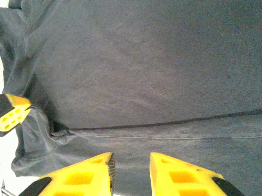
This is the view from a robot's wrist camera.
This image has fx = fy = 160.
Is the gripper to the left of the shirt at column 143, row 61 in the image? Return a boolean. true
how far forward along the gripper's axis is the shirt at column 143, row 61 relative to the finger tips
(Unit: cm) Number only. 14.7
